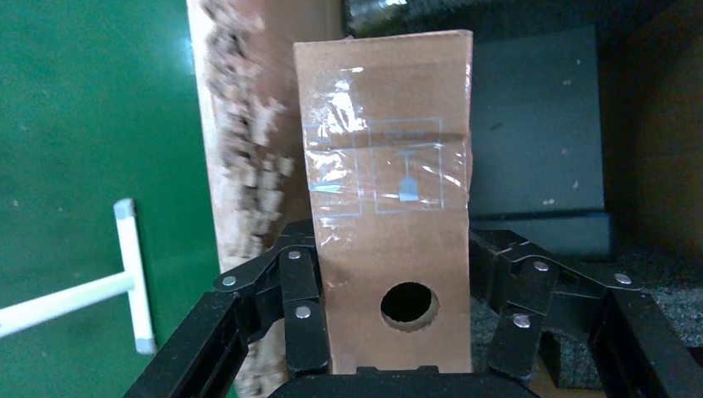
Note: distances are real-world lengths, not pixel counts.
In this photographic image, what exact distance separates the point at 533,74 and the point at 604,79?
0.298 ft

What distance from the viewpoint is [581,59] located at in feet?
1.193

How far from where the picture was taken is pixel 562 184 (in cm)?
38.0

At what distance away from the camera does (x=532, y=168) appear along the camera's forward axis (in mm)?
385

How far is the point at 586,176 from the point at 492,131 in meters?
0.106

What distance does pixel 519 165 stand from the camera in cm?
38.8

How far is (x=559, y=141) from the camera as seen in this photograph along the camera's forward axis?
376 mm

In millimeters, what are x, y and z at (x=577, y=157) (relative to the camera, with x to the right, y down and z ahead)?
(234, -43, 374)

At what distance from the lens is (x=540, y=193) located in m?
0.386

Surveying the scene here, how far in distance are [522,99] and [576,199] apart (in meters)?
0.120

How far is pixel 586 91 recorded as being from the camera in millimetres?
365

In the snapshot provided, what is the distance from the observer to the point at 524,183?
0.389 meters

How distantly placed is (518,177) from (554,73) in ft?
0.362

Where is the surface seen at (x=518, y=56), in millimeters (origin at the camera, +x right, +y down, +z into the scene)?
(173, -148, 377)

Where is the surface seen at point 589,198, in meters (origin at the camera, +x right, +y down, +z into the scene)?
(0.248, -0.001, 0.376)

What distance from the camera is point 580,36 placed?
362 millimetres
